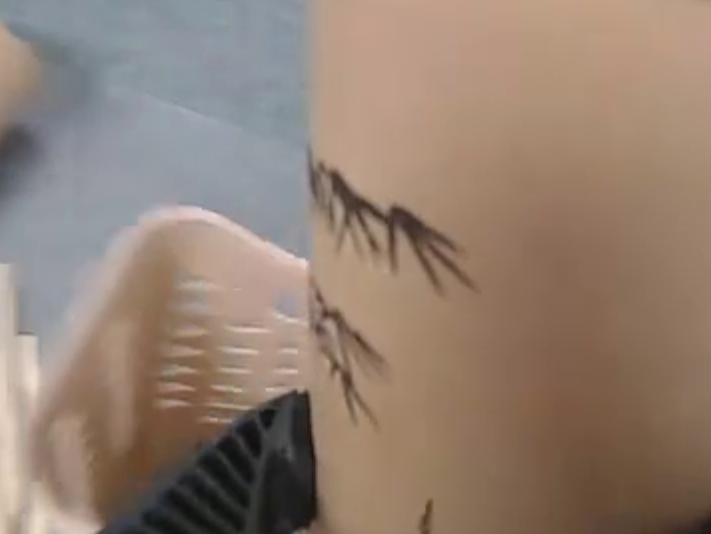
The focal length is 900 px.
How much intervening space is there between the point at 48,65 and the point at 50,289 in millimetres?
103

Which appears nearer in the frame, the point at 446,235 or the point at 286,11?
the point at 446,235

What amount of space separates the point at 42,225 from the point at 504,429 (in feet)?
1.015

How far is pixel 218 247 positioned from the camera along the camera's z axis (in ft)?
0.804

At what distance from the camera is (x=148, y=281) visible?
9.66 inches

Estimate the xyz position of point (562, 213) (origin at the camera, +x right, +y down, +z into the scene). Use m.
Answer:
(0.017, -0.004, 0.072)

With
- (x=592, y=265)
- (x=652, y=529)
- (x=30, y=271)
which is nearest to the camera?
(x=592, y=265)

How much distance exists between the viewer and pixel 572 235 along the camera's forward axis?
2.86 inches

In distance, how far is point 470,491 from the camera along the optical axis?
95mm

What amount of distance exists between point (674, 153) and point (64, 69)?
1.208 ft

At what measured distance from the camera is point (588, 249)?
0.073 m

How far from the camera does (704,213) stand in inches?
2.71

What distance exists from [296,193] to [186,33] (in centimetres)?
9.2

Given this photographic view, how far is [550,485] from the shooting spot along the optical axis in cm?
9.2

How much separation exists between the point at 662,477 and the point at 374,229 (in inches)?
1.58

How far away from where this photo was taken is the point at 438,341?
0.280ft

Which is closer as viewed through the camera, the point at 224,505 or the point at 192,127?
the point at 224,505

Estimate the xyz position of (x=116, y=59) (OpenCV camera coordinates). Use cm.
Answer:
(-10.2, -9.0, 40.2)

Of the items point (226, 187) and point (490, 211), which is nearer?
point (490, 211)

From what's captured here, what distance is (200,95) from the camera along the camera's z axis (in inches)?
15.81

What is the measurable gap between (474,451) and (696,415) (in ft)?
0.073

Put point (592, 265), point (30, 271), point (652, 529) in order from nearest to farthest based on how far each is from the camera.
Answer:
point (592, 265) → point (652, 529) → point (30, 271)

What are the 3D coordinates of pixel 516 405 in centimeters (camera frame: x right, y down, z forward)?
(1.5, 1.3, 8.6)
